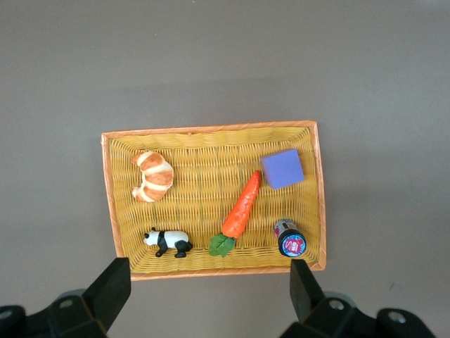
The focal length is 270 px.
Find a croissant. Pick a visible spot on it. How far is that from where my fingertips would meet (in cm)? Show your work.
Where the fingertips would meet: at (210, 275), depth ≈ 16.4 cm
Croissant: at (157, 170), depth ≈ 51.1 cm
Forward = object depth - fingertip depth = 51.1 - 16.4 = 34.7 cm
Right of the fingertips ≈ -12.1 cm
Down from the fingertips ≈ -6.5 cm
Total distance = √(forward² + right² + down²) = √(34.7² + (-12.1)² + (-6.5)²) = 37.3 cm
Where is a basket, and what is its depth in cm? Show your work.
Location: (213, 158)
Edge pixels: (109, 207), (323, 194)
Size in pixels = √((323 - 109)² + (207 - 194)²) = 214 px
Physical size ≈ 39.7 cm
Depth = focal length × physical size / size in pixels = 270 × 39.7 / 214 = 50.1 cm
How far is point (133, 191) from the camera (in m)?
0.540
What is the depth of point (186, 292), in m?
0.586
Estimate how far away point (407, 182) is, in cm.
56.6
